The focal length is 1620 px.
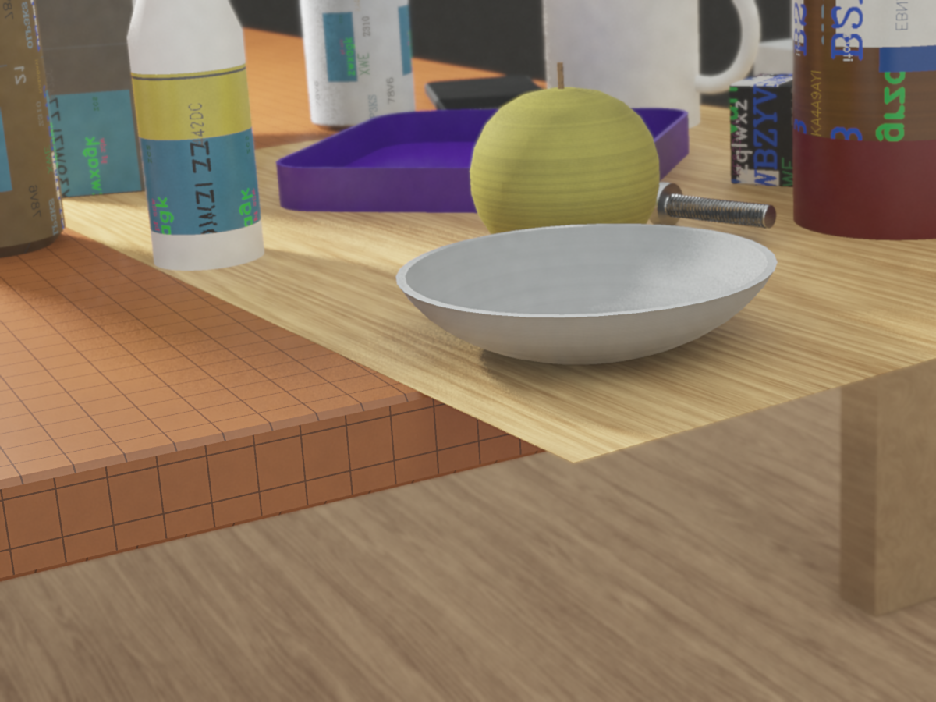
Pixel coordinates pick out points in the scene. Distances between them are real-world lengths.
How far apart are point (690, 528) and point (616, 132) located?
6.675 feet

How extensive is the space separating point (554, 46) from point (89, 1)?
0.267 m

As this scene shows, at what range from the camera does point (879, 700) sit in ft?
6.684

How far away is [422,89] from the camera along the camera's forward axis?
117.6 cm

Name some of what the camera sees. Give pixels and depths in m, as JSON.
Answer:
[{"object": "bolt", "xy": [708, 210], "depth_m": 0.675}]

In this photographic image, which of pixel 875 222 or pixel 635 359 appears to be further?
pixel 875 222

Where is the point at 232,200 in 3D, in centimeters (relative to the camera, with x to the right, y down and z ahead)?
(-9.7, -6.2, 66.9)

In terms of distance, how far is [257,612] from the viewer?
2.389 metres

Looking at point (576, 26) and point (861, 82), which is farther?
point (576, 26)

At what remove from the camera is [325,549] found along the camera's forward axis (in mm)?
2596

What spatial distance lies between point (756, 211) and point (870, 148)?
2.01 inches

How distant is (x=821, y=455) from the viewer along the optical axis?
9.388 feet

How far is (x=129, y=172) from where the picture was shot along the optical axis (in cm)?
84.7

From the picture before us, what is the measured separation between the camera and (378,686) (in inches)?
84.64

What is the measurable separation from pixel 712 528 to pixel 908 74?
200.5 centimetres

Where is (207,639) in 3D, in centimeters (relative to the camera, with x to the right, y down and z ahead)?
(-37.2, 41.2, 231.3)

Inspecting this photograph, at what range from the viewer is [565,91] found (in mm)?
623

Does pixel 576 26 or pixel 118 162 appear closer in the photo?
pixel 118 162
